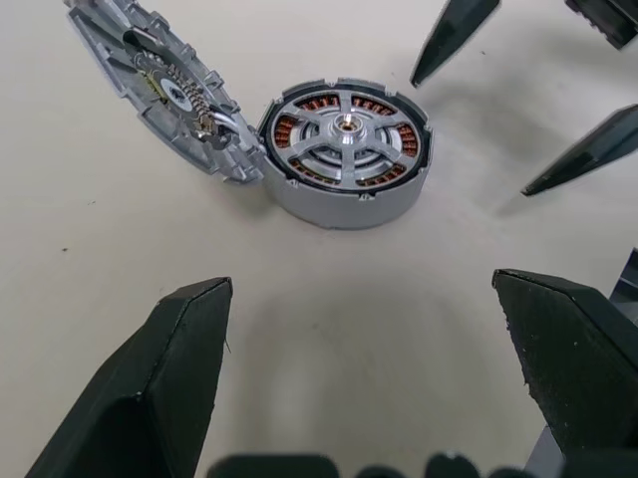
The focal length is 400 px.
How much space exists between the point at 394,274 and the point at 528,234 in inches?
2.98

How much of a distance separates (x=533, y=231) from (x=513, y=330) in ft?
0.403

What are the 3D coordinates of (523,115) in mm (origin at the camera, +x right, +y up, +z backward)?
(130, 81, -248)

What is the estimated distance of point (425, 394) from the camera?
149 mm

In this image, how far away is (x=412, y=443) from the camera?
0.138m

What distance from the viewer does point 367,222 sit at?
19.0 cm

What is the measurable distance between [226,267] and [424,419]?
102 mm

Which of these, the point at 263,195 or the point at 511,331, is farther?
the point at 263,195

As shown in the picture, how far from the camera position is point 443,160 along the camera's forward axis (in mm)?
225

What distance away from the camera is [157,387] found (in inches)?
2.41

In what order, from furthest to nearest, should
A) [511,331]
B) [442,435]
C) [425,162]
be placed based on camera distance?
[425,162] → [442,435] → [511,331]

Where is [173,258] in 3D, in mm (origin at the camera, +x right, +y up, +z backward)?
(-65, -8, -177)

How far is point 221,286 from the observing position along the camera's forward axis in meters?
0.096

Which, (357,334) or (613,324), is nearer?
(613,324)

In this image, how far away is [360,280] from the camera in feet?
0.586

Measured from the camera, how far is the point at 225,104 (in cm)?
14.9

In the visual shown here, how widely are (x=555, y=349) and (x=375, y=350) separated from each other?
8.7 cm

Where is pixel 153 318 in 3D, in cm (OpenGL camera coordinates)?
(-3.1, -1.5, -7.4)

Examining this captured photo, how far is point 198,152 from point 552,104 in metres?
0.241

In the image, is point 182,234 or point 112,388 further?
point 182,234

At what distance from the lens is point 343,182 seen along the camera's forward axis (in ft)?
0.584

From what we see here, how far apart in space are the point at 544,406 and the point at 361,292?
9.8cm

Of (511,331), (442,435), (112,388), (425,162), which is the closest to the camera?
(112,388)
